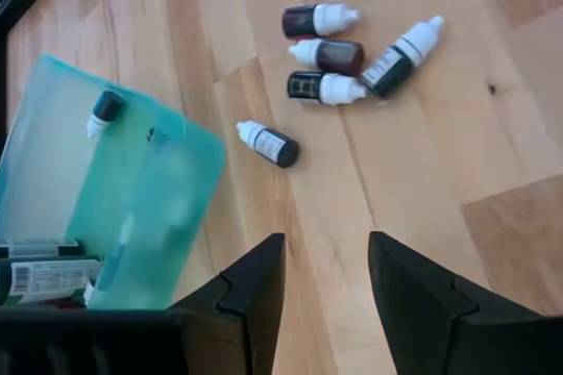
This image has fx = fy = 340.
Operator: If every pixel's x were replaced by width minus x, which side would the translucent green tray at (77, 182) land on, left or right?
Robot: Right.
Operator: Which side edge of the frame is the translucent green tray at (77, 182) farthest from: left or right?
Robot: Right.
